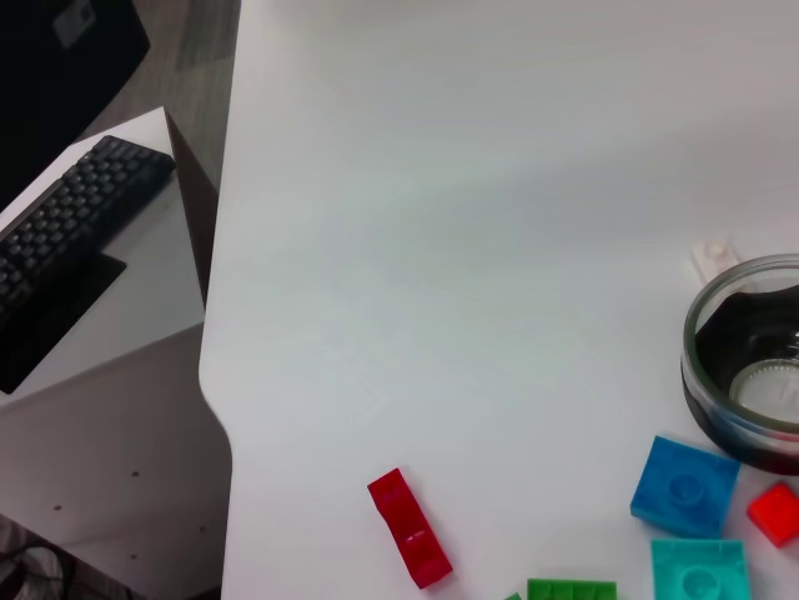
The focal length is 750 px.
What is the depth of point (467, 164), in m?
0.432
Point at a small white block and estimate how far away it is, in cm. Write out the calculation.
Location: (714, 256)
Opposite edges: (696, 266), (731, 246)
Size in the image = sqrt((731 - 696)^2 + (266 - 246)^2) = 40 px
True size: about 1.8 cm
Distance = focal length * true size / size in the image = 750 * 1.8 / 40 = 33.8 cm
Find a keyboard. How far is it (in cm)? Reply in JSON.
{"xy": [98, 196], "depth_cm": 82.1}
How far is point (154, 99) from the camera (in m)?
2.048
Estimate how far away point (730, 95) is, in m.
0.405
